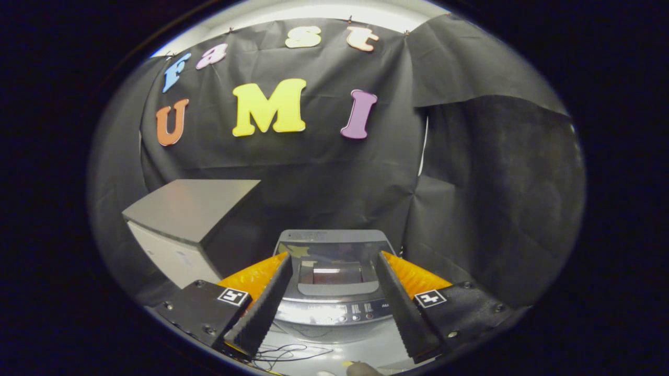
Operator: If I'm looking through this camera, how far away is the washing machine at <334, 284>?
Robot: 360 mm.
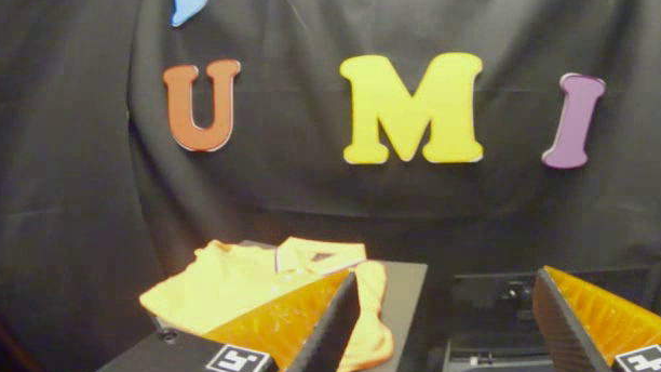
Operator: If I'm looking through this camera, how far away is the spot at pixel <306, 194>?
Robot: 939 mm.
